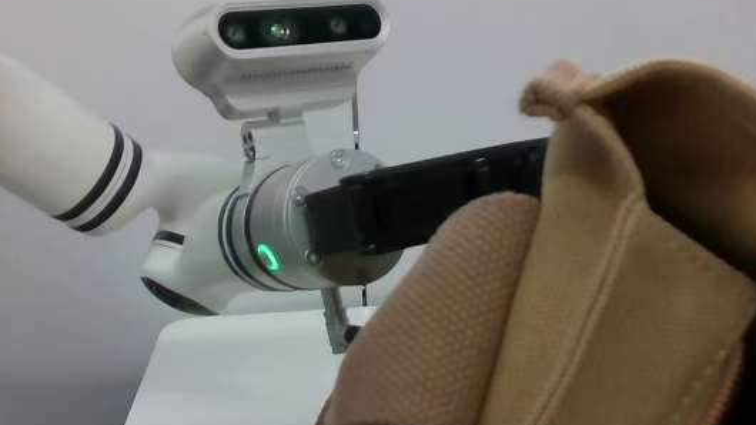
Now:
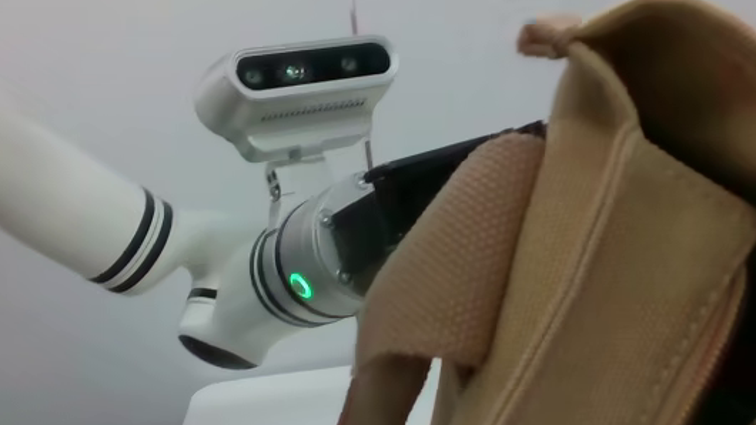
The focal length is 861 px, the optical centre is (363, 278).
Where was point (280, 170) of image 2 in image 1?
[256, 132]
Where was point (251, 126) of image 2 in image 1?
[230, 84]
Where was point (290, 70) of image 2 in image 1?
[275, 28]
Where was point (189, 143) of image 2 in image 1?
[164, 81]
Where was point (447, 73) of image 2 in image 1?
[432, 25]
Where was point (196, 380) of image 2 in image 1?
[163, 316]
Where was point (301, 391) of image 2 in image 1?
[268, 336]
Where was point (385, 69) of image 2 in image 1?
[375, 34]
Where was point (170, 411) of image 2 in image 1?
[135, 348]
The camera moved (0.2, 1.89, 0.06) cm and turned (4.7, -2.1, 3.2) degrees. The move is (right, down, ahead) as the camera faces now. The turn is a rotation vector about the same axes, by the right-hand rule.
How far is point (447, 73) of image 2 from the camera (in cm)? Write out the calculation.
Same point in image 1: (432, 25)
Lens distortion: small
Without the rotation = (432, 25) rotated by (-4.7, 2.1, -3.2) degrees = (450, 95)
Shift in y = 95 − 73 = 22 px
Pixels from centre = 95 − 278 = -183 px
Depth = (focal length × move down − pixels from centre × move ahead) / shift = (861 × 1.89 − (-183) × 0.06) / 22 = (1627.29 − (-10.98)) / 22 = 1638.27 / 22 = 74.5 cm
